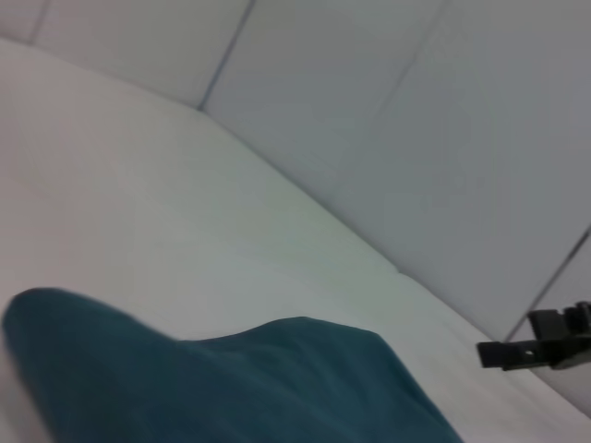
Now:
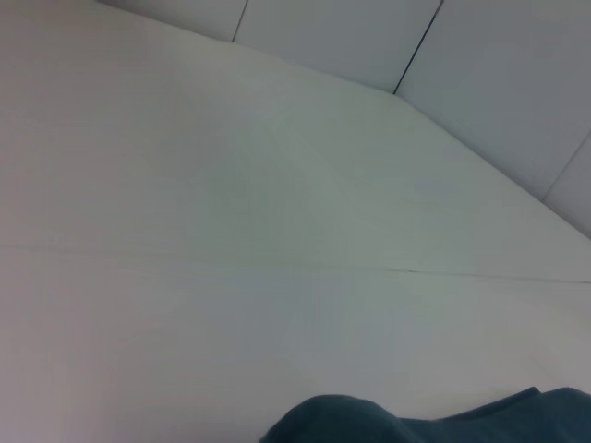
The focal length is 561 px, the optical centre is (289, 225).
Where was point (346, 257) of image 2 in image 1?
[133, 232]
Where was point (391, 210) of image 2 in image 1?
[182, 200]
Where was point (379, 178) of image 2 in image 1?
[175, 174]
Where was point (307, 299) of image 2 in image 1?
[89, 260]
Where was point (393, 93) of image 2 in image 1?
[198, 109]
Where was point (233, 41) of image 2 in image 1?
[30, 43]
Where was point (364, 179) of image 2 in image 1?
[159, 173]
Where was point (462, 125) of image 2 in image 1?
[258, 138]
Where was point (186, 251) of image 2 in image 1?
out of view
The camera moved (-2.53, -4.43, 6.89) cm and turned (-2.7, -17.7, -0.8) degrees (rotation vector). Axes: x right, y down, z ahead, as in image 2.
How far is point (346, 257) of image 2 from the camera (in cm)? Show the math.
Match in image 1: (133, 232)
Lens distortion: small
Corrected for the turn = (133, 232) rotated by (2.7, 17.7, 0.8) degrees = (310, 205)
Disparity in y = 205 − 257 = -52 px
Pixels from centre = 205 − 225 = -20 px
Depth = (focal length × move down − pixels from centre × move ahead) ÷ disparity = (561 × (-4.43) − (-20) × 6.89) ÷ (-52) = (-2485.23 − (-137.8)) ÷ (-52) = -2347.43 ÷ (-52) = 45.1 cm
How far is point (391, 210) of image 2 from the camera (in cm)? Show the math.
Match in image 1: (182, 200)
Lens distortion: small
Corrected for the turn = (182, 200) rotated by (2.7, 17.7, 0.8) degrees = (357, 173)
Disparity in y = 173 − 210 = -37 px
Pixels from centre = 173 − 225 = -52 px
Depth = (focal length × move down − pixels from centre × move ahead) ÷ disparity = (561 × (-4.43) − (-52) × 6.89) ÷ (-37) = (-2485.23 − (-358.28)) ÷ (-37) = -2126.95 ÷ (-37) = 57.5 cm
